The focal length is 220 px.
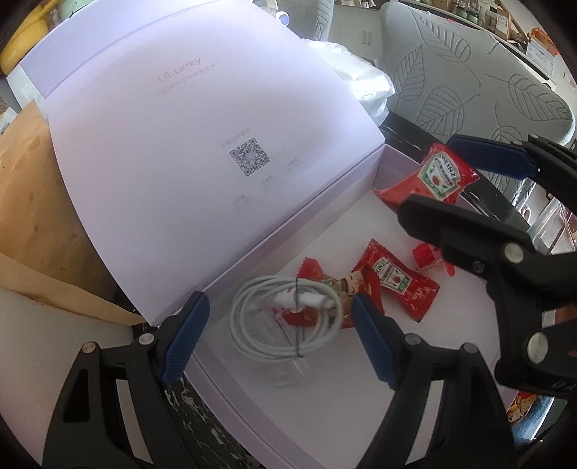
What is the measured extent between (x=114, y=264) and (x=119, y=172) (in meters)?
0.055

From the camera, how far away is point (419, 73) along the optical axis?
0.918 ft

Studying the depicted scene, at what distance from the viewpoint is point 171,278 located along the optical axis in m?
0.114

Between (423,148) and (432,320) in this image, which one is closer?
(432,320)

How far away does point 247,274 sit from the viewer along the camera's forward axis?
5.66 inches

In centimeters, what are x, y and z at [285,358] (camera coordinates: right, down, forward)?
(0.3, 6.7, 10.4)

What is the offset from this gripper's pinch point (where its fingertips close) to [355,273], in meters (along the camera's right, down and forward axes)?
(0.051, -0.007, 0.011)

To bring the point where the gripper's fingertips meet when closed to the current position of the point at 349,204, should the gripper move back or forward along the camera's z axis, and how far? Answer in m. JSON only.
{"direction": "forward", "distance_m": 0.063}

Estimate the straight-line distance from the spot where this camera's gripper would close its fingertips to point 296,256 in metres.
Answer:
0.054

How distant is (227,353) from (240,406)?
46 millimetres

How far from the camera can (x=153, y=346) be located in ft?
0.211

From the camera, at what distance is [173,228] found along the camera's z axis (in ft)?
0.377

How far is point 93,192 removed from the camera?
0.325 feet

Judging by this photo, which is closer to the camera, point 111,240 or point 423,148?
point 111,240

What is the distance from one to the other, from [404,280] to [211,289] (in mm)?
141

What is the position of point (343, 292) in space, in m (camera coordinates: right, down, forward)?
(0.037, 0.036, 0.124)

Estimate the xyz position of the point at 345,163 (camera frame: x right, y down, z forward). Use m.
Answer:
(0.046, -0.049, 0.149)

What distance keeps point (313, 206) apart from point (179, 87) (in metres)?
0.127

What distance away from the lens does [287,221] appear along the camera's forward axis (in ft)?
0.451

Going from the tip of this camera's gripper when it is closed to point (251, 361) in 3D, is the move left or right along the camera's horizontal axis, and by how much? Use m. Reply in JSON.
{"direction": "left", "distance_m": 0.021}

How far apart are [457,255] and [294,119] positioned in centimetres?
12.8

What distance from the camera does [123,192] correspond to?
0.106 meters

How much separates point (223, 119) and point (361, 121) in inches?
4.25

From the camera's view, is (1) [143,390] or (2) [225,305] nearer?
(1) [143,390]

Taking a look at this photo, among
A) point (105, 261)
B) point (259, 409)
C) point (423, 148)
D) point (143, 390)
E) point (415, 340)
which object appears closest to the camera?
point (143, 390)

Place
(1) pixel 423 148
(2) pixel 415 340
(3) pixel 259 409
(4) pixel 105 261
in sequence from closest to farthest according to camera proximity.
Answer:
(2) pixel 415 340 → (4) pixel 105 261 → (3) pixel 259 409 → (1) pixel 423 148

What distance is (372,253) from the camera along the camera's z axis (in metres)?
0.167
